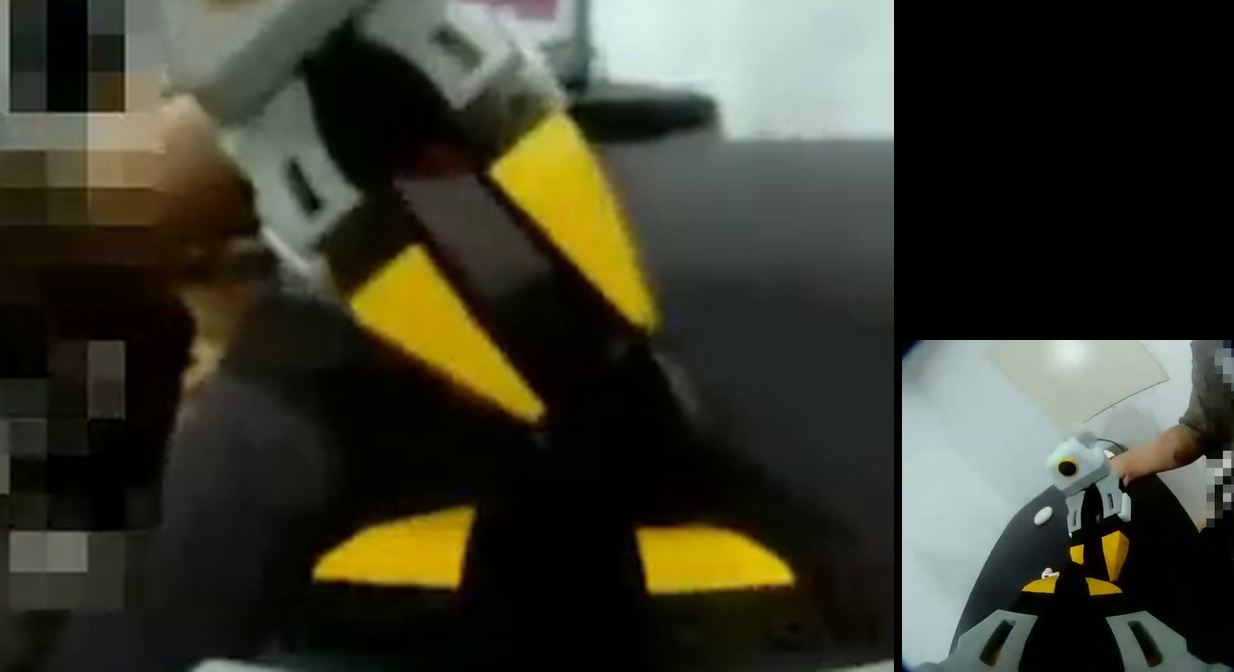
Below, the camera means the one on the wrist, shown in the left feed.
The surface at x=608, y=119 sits 1323 mm from the camera.
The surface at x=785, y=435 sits 167 mm from the camera.
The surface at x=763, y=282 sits 275 mm from the camera.
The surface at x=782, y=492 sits 146 mm from the camera.
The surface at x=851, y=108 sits 774 mm from the camera.
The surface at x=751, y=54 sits 1010 mm from the camera.
